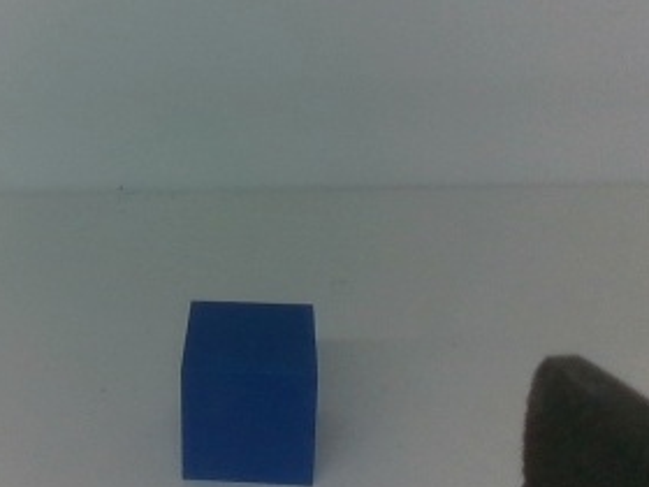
the surface at (325, 258) observed depth: 57 cm
depth at the surface at (93, 478): 41 cm
the surface at (114, 244) observed depth: 58 cm
the surface at (467, 295) depth (from camera): 55 cm
distance the surface at (467, 295) to the surface at (93, 478): 22 cm
the surface at (511, 59) distance from lens: 63 cm
the surface at (453, 149) observed depth: 65 cm
